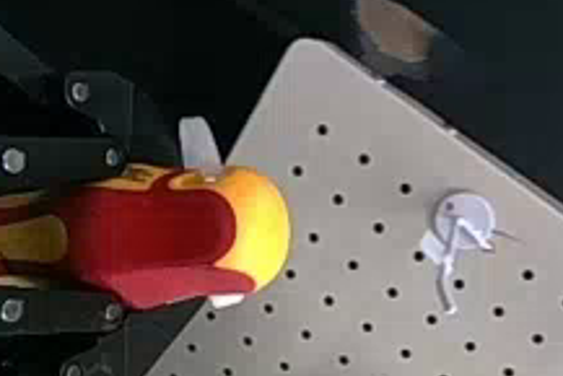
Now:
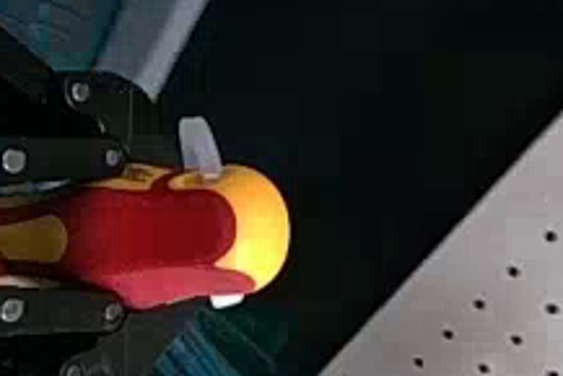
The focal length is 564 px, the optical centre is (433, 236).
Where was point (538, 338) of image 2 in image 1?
[285, 303]
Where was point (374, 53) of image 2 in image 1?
[102, 70]
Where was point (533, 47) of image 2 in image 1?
[236, 49]
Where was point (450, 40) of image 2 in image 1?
[165, 51]
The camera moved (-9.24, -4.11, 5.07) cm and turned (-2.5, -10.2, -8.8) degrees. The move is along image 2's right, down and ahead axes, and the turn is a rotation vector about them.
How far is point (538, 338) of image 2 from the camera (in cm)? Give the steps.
In image 1: (285, 303)
Lens distortion: small
Corrected for the turn = (285, 303) rotated by (2.5, 10.2, 8.8) degrees = (382, 261)
Shift in x = 382 - 538 = -156 px
Pixels from centre = 382 - 433 = -51 px
Depth = (focal length × move right - pixels from centre × move ahead) / shift = (564 × (-9.24) - (-51) × 5.07) / (-156) = (-5211.36 - (-258.57)) / (-156) = -4952.79 / (-156) = 31.7 cm
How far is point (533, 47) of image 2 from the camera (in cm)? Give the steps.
In image 1: (236, 49)
Lens distortion: small
Corrected for the turn = (236, 49) rotated by (2.5, 10.2, 8.8) degrees = (372, 10)
Shift in x = 372 - 533 = -161 px
Pixels from centre = 372 - 433 = -61 px
Depth = (focal length × move right - pixels from centre × move ahead) / shift = (564 × (-9.24) - (-61) × 5.07) / (-161) = (-5211.36 - (-309.27)) / (-161) = -4902.09 / (-161) = 30.4 cm
